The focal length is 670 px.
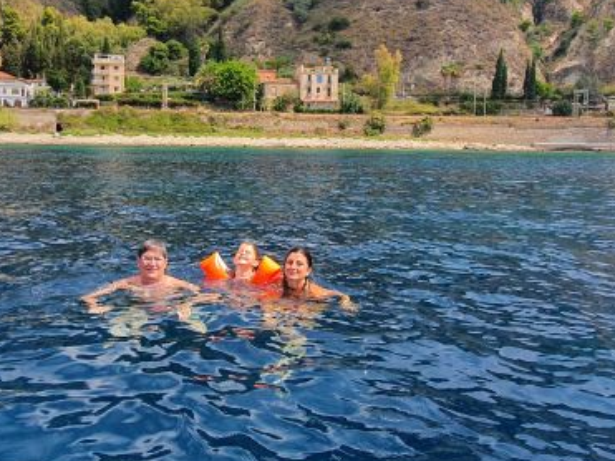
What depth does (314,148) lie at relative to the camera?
74770mm

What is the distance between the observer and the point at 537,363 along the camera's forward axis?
9135 millimetres

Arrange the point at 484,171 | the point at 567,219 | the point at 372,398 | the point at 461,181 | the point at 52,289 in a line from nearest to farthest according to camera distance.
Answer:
the point at 372,398 → the point at 52,289 → the point at 567,219 → the point at 461,181 → the point at 484,171

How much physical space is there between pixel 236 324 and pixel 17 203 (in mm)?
16256

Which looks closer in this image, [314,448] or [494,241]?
[314,448]

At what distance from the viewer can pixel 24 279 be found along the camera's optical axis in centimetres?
1221

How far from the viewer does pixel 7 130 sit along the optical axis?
73778 millimetres

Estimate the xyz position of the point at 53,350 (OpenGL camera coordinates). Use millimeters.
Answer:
(-3323, -1562, -8458)

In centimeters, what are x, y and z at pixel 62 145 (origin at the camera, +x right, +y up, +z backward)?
(-2457, 849, -6424)

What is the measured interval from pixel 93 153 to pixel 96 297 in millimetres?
47593

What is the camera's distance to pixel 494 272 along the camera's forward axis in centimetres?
1486

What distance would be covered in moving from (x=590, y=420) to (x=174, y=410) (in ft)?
14.1

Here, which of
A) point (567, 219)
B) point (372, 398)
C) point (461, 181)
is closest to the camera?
point (372, 398)

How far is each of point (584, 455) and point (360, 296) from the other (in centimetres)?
597

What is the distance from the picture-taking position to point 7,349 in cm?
840

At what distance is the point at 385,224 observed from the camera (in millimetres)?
21468

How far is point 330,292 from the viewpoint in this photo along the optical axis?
11.5 m

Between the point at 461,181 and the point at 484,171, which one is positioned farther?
the point at 484,171

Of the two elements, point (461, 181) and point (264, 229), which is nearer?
point (264, 229)

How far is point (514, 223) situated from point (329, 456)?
59.9 feet

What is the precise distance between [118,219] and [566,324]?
13431 millimetres

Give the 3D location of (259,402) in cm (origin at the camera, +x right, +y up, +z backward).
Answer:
(-55, -183, -722)

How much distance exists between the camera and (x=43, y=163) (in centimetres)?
4330
